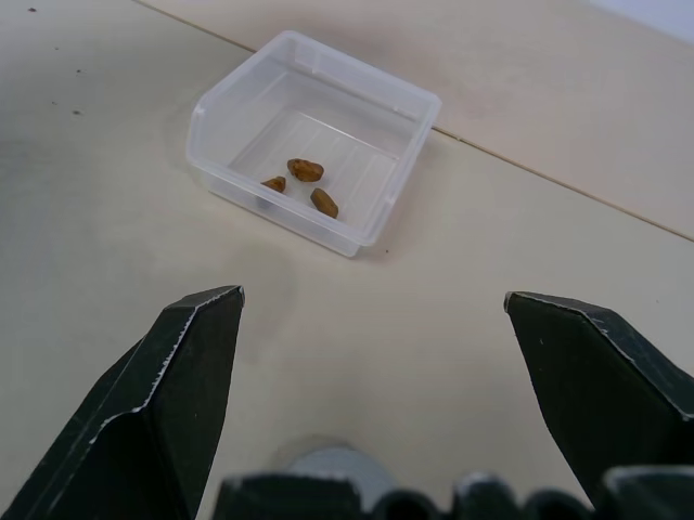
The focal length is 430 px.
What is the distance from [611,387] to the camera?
0.221ft

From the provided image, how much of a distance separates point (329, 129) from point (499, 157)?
0.130 metres

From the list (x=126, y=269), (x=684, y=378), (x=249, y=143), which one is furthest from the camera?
(x=249, y=143)

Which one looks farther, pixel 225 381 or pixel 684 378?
pixel 225 381

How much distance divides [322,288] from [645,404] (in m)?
0.161

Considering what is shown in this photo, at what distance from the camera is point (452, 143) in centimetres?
30.9

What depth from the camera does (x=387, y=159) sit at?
0.277 metres

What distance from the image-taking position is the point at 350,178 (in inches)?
10.29

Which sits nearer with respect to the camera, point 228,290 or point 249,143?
point 228,290

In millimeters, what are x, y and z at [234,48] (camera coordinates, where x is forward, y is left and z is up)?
(312, 78, 156)

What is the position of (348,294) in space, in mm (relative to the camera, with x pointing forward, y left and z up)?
(214, -4, -17)

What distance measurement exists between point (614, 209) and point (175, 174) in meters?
0.301

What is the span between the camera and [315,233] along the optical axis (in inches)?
8.81

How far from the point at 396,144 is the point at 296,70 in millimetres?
88

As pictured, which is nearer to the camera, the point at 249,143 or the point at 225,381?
the point at 225,381

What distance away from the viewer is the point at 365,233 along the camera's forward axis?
22.1cm

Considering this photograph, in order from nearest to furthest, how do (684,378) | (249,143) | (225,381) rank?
(684,378) < (225,381) < (249,143)

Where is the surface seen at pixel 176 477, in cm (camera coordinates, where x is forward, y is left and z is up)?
(6.3, 2.4, -3.2)

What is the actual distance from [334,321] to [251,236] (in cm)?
6.3

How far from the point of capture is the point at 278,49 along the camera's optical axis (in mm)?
269

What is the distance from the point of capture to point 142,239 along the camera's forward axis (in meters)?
0.204

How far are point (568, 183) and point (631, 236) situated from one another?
0.056 meters

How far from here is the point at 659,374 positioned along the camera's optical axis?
6.2 cm
